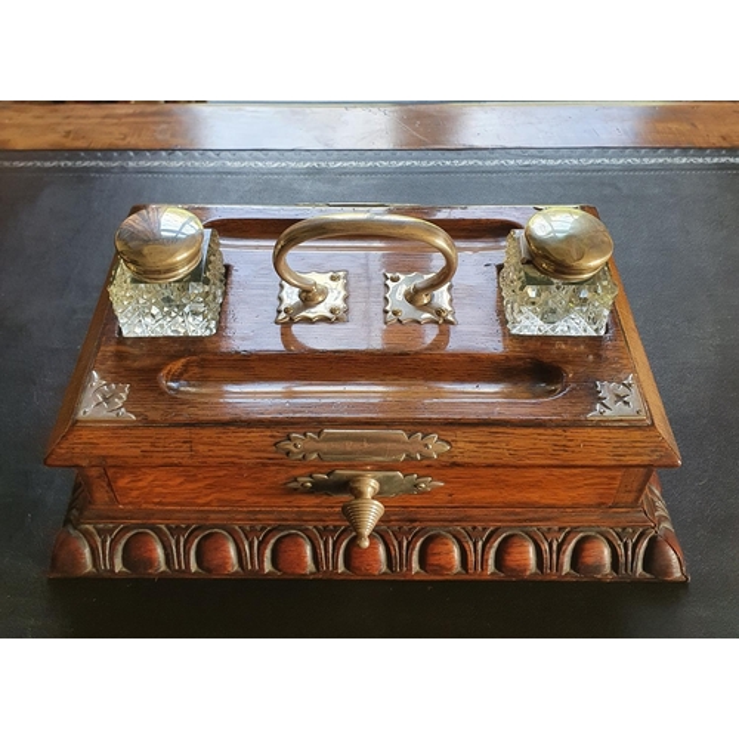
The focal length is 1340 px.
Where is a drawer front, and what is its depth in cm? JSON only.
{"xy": [337, 494], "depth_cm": 68.8}
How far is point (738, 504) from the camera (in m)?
0.73
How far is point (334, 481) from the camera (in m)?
0.68
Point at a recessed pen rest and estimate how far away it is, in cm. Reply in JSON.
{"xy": [361, 379], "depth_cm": 65.7}
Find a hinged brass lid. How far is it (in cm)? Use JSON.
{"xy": [568, 243], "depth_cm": 63.6}
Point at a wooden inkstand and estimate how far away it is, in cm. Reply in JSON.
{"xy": [365, 401], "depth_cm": 64.7}
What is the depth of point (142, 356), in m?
0.66
